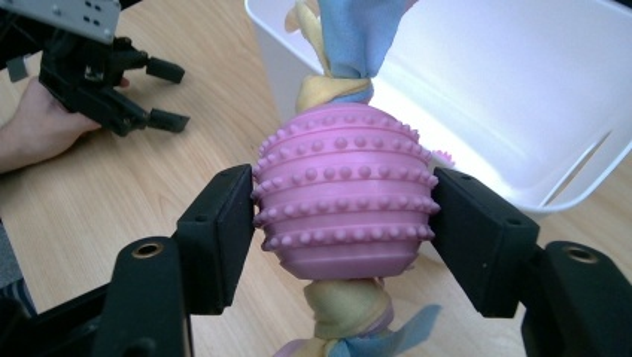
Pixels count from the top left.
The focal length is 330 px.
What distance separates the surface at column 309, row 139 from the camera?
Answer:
7.7cm.
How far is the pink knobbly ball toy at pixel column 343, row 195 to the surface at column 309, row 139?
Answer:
1.7cm.
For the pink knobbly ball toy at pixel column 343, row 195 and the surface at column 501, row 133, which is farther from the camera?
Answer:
The surface at column 501, row 133.
